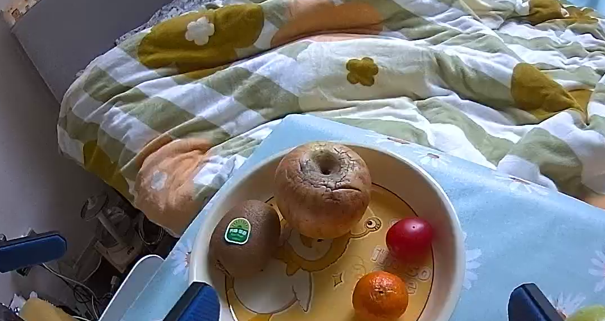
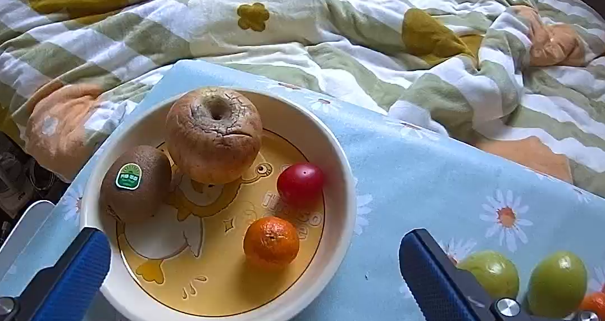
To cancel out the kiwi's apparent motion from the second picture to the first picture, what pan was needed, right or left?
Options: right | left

right

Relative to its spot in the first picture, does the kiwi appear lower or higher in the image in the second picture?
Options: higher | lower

higher

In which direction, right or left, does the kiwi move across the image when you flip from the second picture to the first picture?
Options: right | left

right

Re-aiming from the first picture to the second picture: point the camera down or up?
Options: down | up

down

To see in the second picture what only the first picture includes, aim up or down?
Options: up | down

up

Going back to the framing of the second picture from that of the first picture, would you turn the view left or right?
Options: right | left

right

